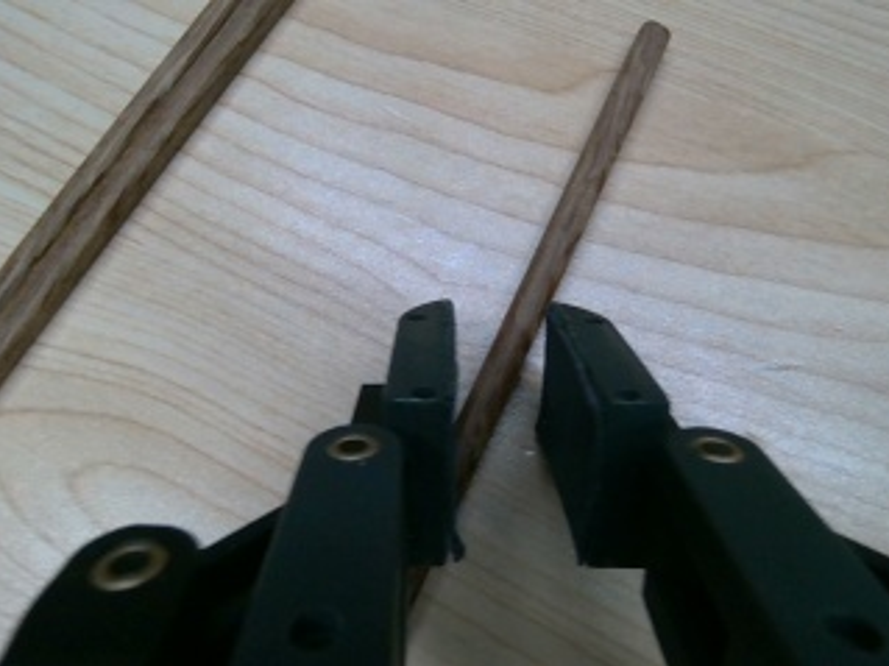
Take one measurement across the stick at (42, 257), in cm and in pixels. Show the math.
True size: about 1.4 cm
Edge pixels: (23, 242), (77, 283)
Apparent size = sqrt((77 - 23)^2 + (283 - 242)^2) = 68 px
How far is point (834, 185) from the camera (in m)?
0.129
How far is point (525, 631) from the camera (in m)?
0.099
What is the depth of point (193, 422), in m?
0.112
